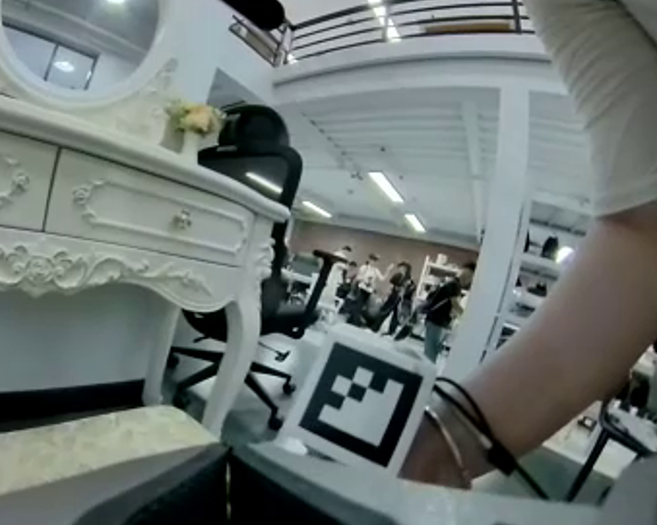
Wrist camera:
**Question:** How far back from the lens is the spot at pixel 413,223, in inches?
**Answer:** 228.2 inches

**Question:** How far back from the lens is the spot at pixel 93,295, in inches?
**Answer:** 25.7 inches

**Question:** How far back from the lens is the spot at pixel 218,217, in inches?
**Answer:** 19.6 inches

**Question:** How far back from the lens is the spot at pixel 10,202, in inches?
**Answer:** 8.6 inches

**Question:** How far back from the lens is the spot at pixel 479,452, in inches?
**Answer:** 6.5 inches

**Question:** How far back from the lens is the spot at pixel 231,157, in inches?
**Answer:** 37.5 inches

